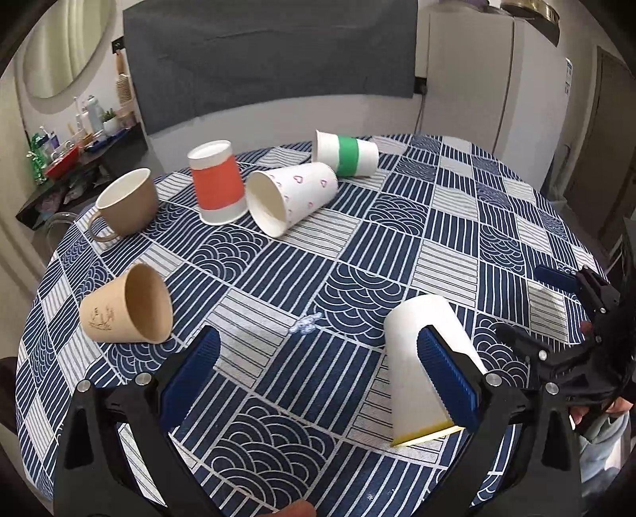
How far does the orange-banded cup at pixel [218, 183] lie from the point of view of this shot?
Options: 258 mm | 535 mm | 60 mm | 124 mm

258 mm

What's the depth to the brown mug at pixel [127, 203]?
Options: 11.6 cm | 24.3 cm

24.3 cm

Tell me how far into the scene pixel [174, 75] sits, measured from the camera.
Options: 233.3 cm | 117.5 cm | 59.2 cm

59.2 cm

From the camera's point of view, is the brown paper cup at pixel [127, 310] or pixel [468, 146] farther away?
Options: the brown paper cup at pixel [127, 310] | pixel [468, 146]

pixel [468, 146]

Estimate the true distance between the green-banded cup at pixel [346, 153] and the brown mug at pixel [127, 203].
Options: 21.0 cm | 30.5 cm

30.5 cm

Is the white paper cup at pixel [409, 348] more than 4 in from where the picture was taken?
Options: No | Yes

Yes

